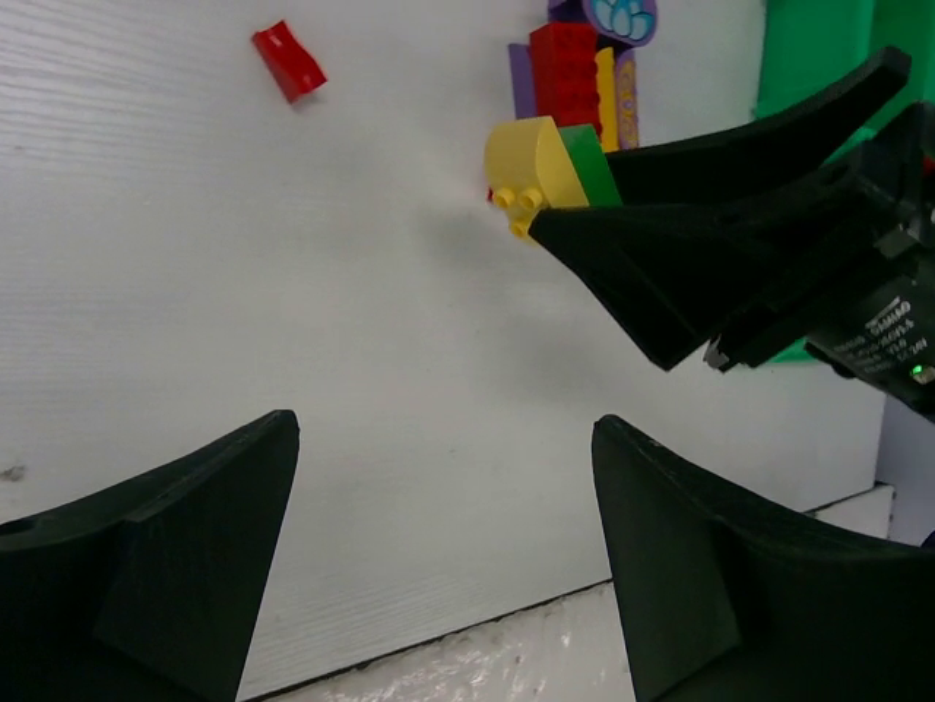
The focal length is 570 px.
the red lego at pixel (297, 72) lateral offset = left 2.7 inches
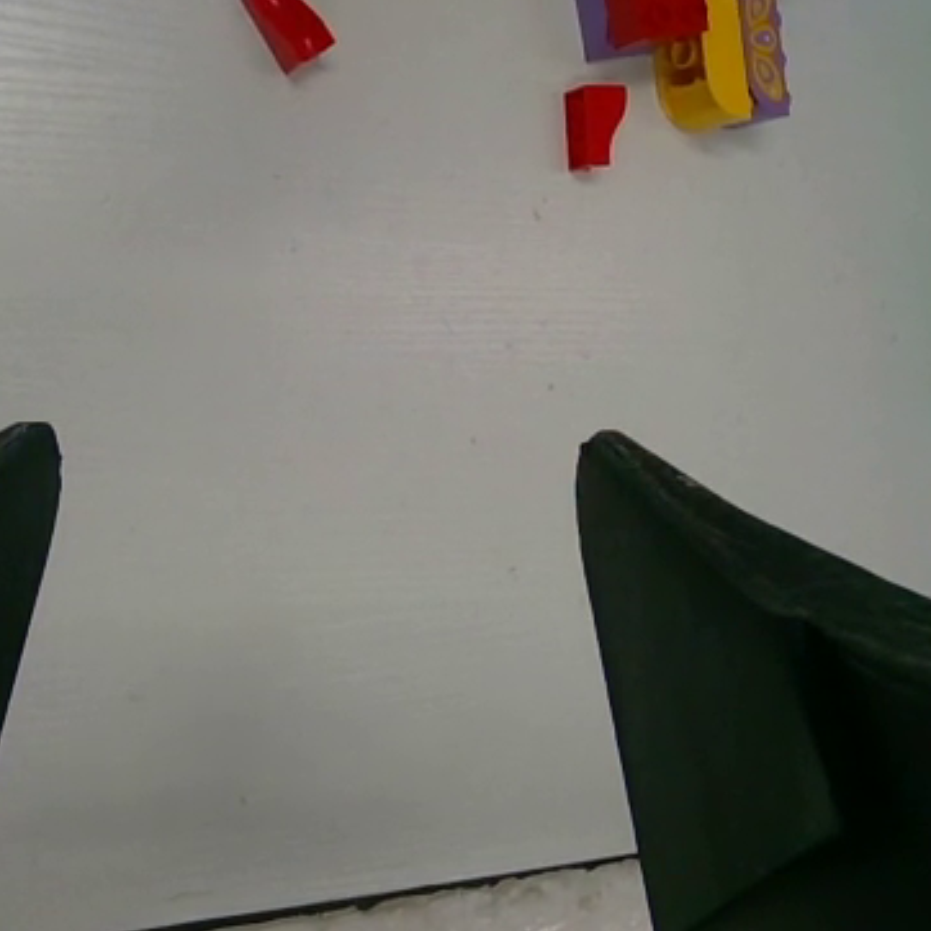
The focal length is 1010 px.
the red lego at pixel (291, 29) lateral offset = left 0.6 inches
